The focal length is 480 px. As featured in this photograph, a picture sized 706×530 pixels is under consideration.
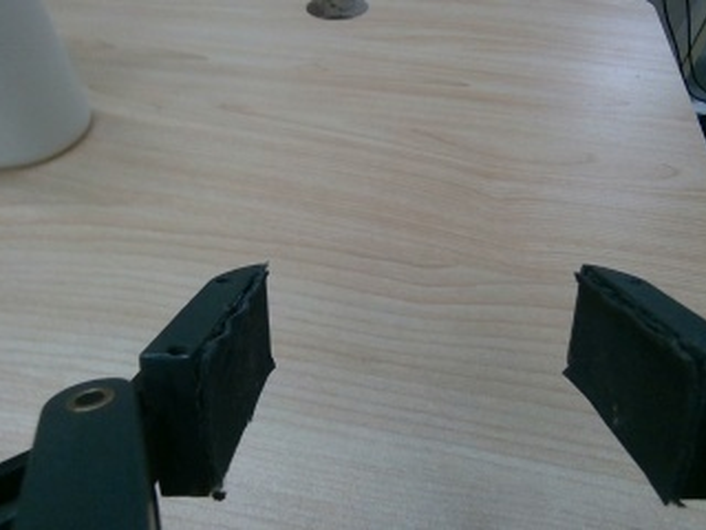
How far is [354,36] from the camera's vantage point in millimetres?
336

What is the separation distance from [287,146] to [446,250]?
10.6 centimetres

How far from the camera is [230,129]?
26.6 cm

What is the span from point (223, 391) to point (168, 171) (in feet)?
0.64

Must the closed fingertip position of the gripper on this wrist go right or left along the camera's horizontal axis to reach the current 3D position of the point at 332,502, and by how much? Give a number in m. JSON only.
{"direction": "left", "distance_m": 0.021}

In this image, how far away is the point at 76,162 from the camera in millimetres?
251

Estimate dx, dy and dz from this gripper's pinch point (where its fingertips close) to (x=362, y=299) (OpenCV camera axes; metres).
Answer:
(-0.011, 0.005, 0.075)

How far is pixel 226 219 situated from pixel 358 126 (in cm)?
9.3

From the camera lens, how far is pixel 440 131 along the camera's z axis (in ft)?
0.85

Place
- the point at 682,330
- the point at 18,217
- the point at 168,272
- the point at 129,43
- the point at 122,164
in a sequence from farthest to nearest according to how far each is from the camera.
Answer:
the point at 129,43 → the point at 122,164 → the point at 18,217 → the point at 168,272 → the point at 682,330

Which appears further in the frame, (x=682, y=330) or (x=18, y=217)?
(x=18, y=217)

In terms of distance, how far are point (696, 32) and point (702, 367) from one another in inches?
63.26

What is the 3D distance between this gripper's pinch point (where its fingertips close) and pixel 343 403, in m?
0.06

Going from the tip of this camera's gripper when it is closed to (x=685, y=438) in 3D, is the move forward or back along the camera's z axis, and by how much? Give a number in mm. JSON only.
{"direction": "back", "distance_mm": 45}

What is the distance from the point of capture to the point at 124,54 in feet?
1.08

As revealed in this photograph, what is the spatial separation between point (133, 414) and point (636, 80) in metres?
0.33

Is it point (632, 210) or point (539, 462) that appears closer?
point (539, 462)

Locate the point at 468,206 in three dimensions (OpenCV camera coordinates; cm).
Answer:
(5.4, -2.7, 21.9)

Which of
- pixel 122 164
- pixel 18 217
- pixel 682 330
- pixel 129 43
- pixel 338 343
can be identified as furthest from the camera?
pixel 129 43

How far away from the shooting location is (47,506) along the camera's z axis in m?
0.05

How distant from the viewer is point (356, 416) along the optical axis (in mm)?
155

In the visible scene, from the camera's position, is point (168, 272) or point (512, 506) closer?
point (512, 506)

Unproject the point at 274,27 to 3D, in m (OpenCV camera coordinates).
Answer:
(-0.056, -0.172, 0.350)

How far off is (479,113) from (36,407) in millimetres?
245

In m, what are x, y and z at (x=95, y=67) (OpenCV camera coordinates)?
(-0.166, -0.128, 0.318)

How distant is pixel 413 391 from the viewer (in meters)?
0.16

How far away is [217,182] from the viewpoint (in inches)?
9.33
